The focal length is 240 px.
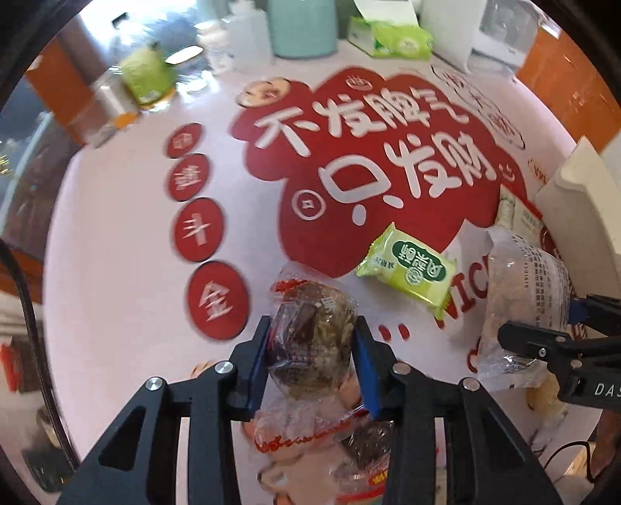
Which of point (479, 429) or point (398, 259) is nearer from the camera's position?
point (479, 429)

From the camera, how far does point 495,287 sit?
13.6cm

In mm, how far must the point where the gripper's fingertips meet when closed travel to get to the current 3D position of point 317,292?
41

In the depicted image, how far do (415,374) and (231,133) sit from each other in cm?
26.9

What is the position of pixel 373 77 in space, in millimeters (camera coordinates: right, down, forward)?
(93, -266, 256)

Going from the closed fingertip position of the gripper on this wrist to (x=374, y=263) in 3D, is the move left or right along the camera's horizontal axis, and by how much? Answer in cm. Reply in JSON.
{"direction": "right", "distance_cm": 4.6}

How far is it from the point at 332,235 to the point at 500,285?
0.450 ft

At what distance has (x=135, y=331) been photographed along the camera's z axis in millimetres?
165

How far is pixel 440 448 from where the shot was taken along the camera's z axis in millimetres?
123

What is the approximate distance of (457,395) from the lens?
0.203 ft

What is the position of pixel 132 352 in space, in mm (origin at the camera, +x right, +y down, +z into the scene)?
(-157, 80, 159)

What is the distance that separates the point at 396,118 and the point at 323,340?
256 millimetres

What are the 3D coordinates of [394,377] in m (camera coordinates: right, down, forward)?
(0.029, 0.038, 0.070)

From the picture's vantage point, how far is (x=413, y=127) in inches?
8.63

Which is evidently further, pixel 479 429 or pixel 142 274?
pixel 142 274

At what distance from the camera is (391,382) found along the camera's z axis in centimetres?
7.1

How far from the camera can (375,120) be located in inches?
8.76

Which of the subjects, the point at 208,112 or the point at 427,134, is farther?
the point at 208,112

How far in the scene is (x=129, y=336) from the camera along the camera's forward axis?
0.536 feet

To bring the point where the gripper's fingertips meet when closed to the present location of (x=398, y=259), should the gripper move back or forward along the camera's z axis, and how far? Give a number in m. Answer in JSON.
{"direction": "forward", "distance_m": 0.026}

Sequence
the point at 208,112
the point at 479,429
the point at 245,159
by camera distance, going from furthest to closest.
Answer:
the point at 208,112, the point at 245,159, the point at 479,429

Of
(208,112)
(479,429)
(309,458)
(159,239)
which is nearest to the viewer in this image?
(479,429)

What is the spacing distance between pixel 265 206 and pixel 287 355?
13.8 centimetres

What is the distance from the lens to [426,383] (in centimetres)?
6.5

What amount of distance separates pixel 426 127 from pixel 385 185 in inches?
4.54

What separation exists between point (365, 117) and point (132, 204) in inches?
10.87

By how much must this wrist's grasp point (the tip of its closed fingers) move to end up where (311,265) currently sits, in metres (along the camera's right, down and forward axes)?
(0.002, -0.033, 0.046)
